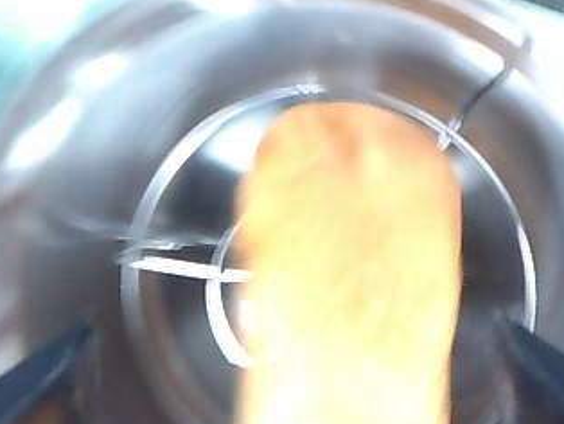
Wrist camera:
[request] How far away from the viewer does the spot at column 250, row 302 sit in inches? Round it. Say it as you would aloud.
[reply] Eight inches.
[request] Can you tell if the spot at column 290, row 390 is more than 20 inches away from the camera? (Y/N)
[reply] N.
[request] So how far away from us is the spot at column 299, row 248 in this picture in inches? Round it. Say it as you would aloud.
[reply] Eight inches.
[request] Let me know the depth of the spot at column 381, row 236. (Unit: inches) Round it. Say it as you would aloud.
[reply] Eight inches.
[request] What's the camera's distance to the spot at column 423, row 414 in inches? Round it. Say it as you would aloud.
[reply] Seven inches.
